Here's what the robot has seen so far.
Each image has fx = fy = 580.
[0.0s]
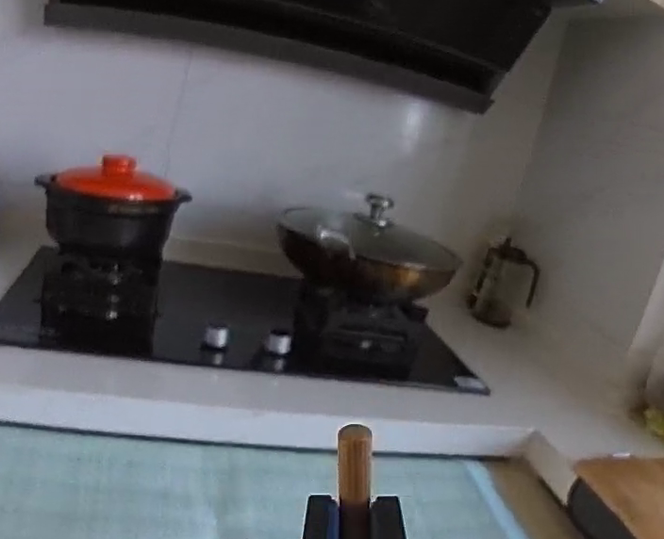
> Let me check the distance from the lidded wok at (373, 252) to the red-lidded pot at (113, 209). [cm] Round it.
38 cm.
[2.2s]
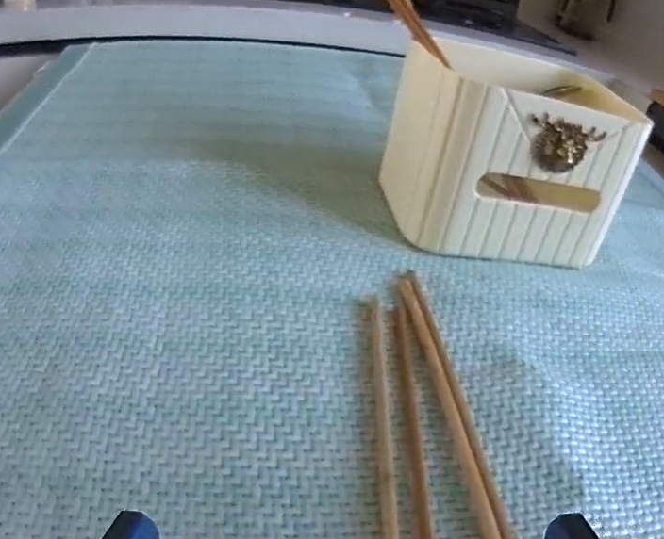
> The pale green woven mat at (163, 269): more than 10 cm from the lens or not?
Yes.
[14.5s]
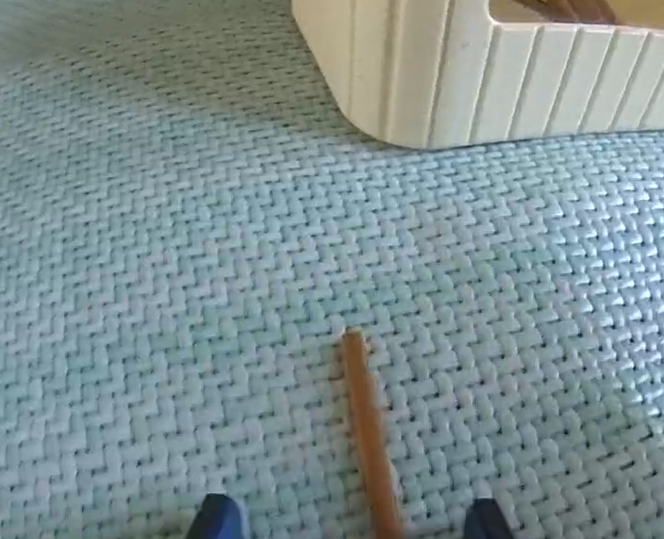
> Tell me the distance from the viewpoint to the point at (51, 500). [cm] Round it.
12 cm.
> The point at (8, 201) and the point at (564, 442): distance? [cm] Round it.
19 cm.
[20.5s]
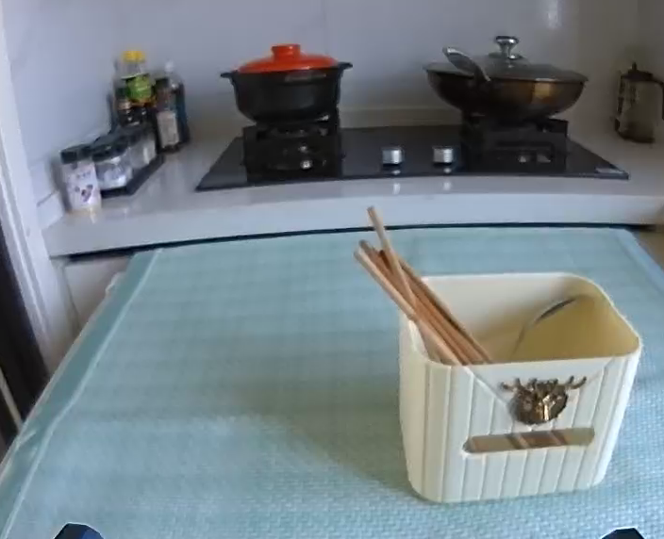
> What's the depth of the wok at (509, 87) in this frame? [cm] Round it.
96 cm.
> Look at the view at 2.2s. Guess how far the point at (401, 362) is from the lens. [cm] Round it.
30 cm.
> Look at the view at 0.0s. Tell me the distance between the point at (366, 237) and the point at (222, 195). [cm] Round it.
39 cm.
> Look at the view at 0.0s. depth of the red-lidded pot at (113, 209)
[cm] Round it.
79 cm.
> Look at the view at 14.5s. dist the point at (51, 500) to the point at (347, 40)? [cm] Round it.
15 cm.
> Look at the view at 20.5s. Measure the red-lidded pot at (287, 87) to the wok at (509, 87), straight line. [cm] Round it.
39 cm.
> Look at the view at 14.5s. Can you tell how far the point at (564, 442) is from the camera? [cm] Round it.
13 cm.
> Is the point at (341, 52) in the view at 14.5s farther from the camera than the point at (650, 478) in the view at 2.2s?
No.
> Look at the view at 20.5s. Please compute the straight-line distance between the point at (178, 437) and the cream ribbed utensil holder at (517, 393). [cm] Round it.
30 cm.
